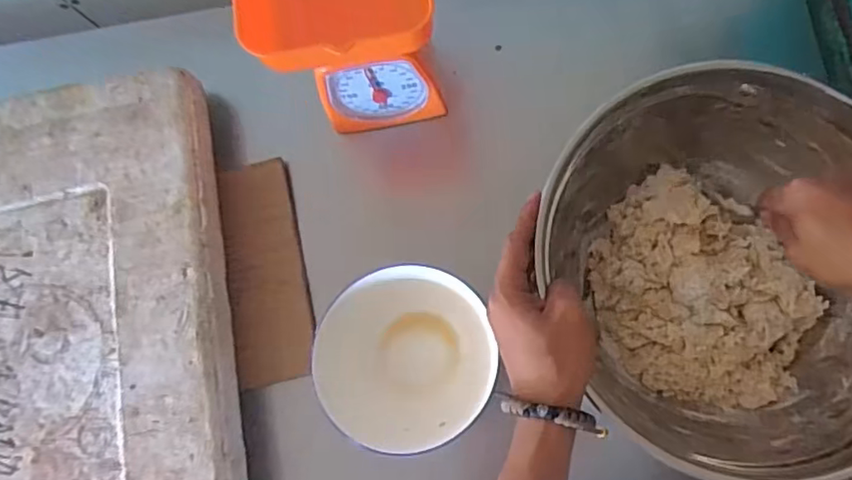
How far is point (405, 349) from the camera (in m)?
0.493
